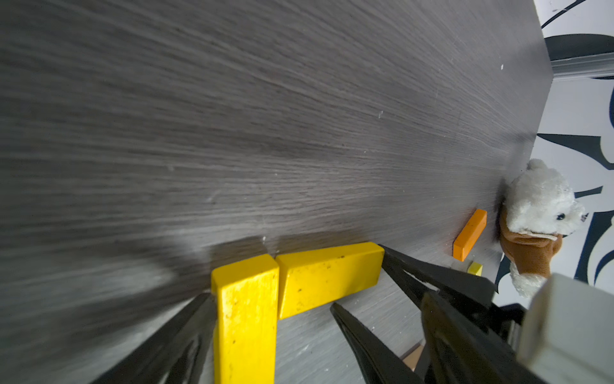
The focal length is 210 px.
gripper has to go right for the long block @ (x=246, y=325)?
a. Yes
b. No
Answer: b.
